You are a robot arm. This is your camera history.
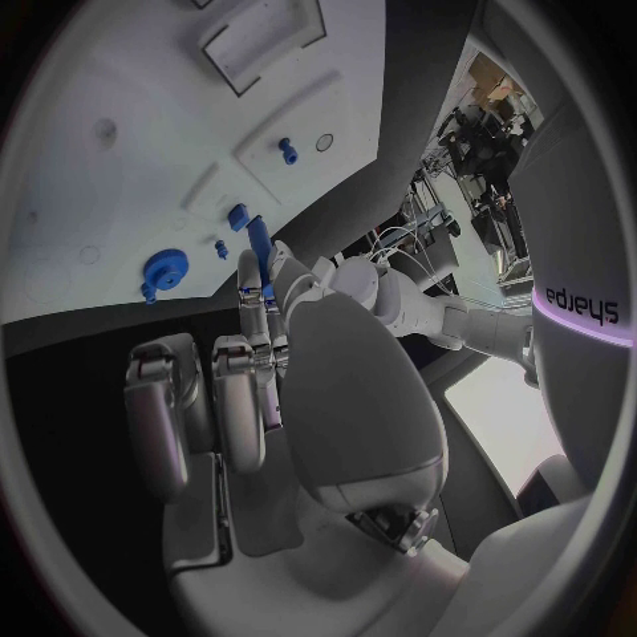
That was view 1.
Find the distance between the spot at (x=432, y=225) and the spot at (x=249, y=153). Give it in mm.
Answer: 1631
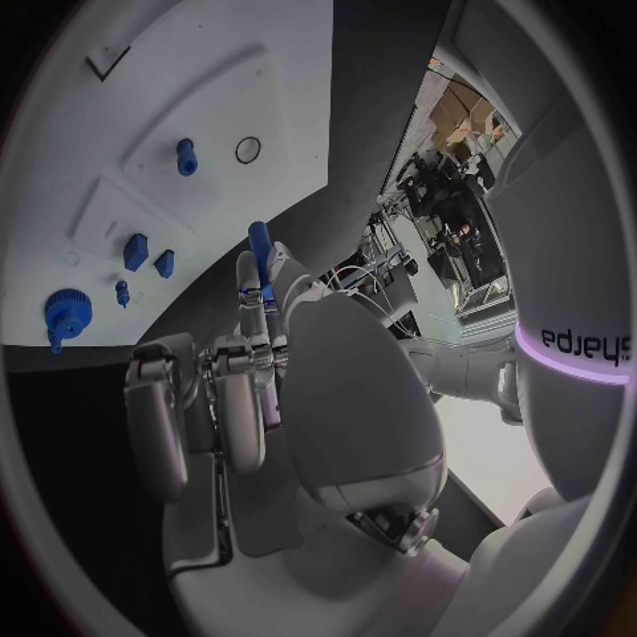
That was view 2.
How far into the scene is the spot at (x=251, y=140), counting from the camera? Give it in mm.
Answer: 111
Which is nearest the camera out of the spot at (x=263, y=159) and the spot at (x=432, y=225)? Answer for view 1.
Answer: spot at (x=263, y=159)
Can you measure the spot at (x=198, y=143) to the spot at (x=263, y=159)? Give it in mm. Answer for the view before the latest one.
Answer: 67
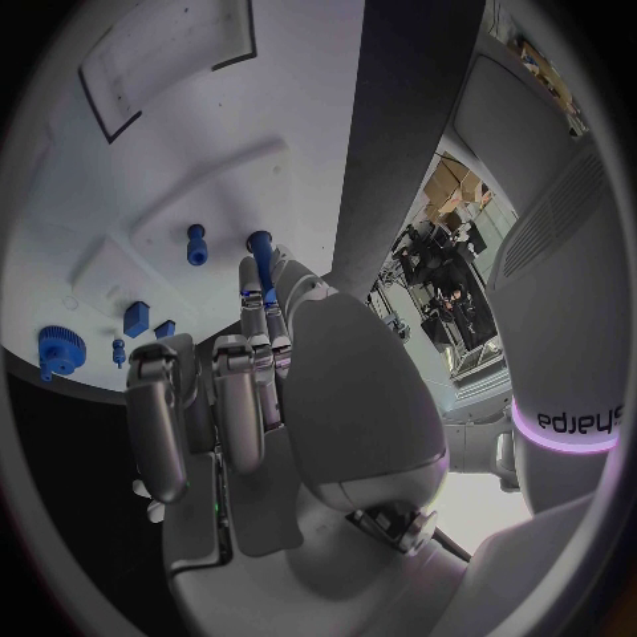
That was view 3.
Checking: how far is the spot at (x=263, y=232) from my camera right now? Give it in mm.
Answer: 131
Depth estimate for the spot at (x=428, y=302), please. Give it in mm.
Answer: 2535
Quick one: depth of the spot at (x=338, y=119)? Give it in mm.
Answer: 91
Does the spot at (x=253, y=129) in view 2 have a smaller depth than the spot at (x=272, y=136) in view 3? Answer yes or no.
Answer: No.
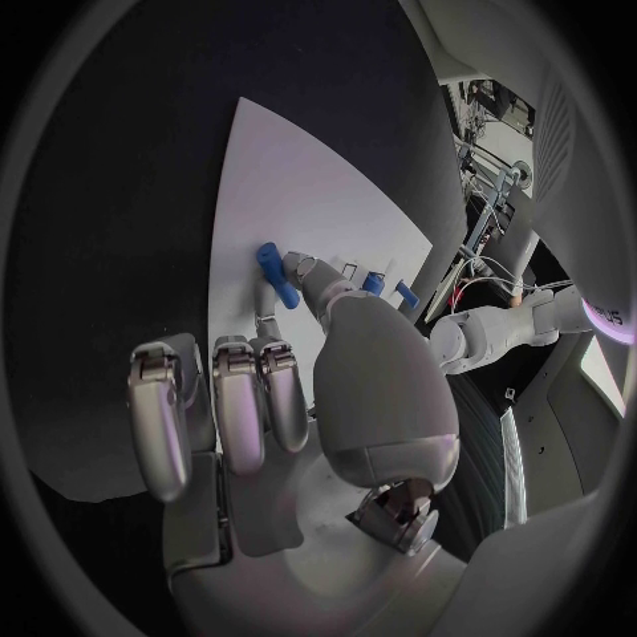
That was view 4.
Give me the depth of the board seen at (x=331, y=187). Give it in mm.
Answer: 124
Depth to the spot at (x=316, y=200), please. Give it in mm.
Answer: 123
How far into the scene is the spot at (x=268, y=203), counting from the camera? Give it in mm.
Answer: 103
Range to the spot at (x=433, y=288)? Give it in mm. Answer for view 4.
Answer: 560
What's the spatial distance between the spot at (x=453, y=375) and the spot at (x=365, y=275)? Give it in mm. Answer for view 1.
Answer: 2988
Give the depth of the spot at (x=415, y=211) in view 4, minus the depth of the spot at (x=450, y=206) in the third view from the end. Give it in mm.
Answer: -1666
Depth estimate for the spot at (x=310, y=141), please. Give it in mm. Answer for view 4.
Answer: 94
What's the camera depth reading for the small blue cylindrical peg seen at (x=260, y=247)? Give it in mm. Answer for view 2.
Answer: 131
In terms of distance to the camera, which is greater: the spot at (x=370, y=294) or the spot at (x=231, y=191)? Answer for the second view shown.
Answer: spot at (x=370, y=294)
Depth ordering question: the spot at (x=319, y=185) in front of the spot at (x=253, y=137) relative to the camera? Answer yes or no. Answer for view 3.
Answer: No.
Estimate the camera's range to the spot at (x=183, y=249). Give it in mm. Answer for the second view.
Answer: 160
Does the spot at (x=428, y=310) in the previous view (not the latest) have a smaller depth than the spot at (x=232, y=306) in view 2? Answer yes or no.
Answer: No.
